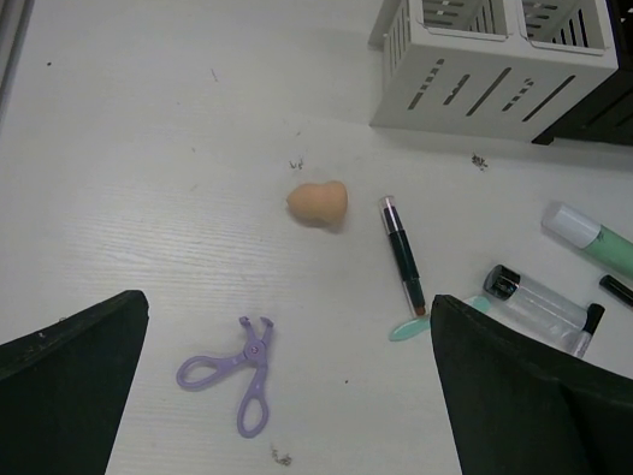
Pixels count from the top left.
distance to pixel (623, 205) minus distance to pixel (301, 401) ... 0.122 metres
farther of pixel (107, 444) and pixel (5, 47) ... Pixel (5, 47)
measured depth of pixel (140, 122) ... 0.460 metres
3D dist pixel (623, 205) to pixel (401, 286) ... 0.280 metres
